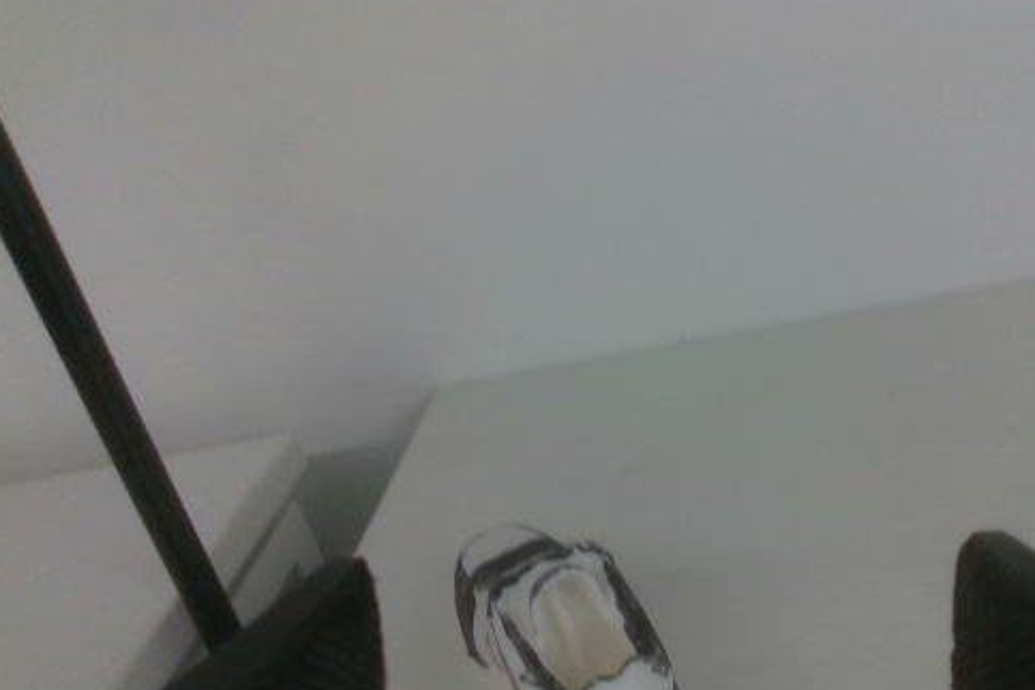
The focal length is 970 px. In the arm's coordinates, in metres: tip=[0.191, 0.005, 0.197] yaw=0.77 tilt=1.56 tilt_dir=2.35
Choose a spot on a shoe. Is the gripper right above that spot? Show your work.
Shoe: pixel (568, 656)
Spot straight below the gripper: below the image
Error right in the image ~ -0.050 m
Error up in the image ~ 0.145 m
Image right, in the arm's axes = (cos(yaw), sin(yaw)) = (cos(0.77), sin(0.77)) = (0.718, 0.696)
Image up, in the arm's axes = (-sin(yaw), cos(yaw)) = (-0.696, 0.718)
Move = error right * image right + error up * image up = -0.050 * (0.718, 0.696) + 0.145 * (-0.696, 0.718) = (-0.137, 0.069) m
Target = tip + move = (0.191, 0.005) + (-0.137, 0.069) = (0.054, 0.074) m
Distance to move = sqrt((-0.137)**2 + 0.069**2) = 0.153 m
Lined up (within 0.02 m)? 0.153 >= 0.02, so no
